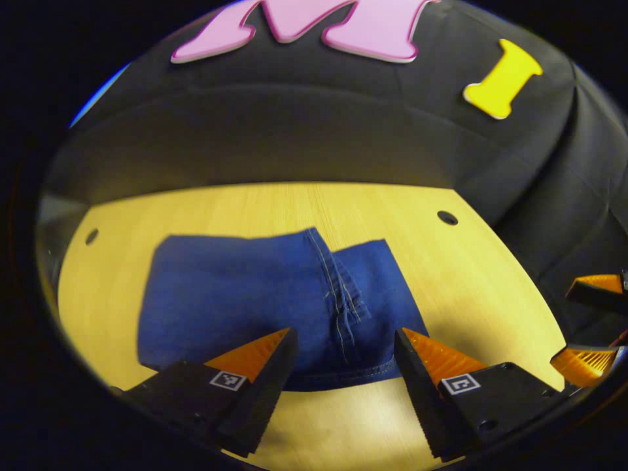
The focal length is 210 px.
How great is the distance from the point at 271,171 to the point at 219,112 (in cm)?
13.9

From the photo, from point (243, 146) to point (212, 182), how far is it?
9.1cm

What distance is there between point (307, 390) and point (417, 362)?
0.12 m

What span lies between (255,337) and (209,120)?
29.3 centimetres

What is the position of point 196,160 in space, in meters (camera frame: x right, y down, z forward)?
(-0.184, -0.127, 0.265)

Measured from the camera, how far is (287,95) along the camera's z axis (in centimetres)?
20.2

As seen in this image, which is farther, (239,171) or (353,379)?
(239,171)

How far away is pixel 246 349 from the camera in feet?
0.34

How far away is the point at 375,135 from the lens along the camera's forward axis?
0.883 feet

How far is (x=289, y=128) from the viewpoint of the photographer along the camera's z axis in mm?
248

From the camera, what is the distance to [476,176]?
359mm

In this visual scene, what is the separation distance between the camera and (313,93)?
0.667 feet

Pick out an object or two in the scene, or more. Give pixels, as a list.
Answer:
- blue jeans (246, 294)
- wooden table (475, 281)

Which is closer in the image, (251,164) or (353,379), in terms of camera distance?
(353,379)

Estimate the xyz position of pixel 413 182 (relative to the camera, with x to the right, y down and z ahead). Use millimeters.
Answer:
(199, -125, 379)

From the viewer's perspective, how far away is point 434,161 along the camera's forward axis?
1.073 ft

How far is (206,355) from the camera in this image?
0.493ft

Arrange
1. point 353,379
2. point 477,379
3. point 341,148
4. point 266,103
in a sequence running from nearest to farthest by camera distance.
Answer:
point 477,379 → point 353,379 → point 266,103 → point 341,148
